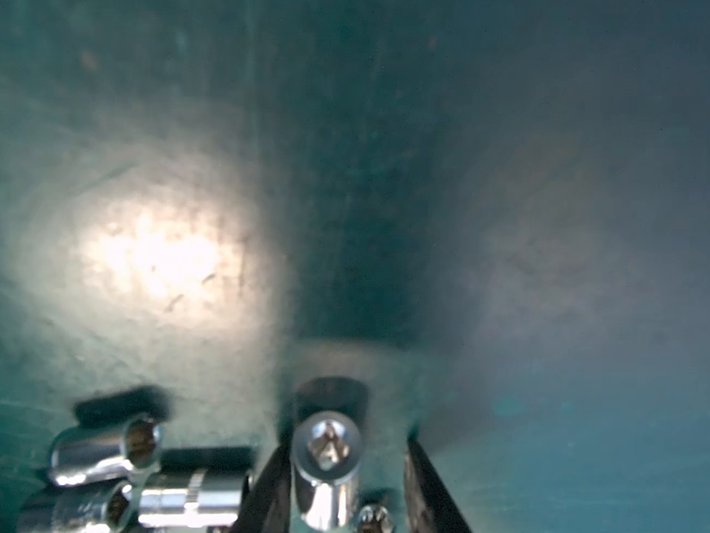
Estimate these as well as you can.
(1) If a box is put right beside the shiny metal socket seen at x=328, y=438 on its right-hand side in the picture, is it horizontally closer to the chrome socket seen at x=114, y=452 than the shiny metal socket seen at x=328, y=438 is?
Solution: no
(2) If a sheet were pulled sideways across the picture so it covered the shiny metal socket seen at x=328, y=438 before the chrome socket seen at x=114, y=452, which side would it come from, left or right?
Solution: right
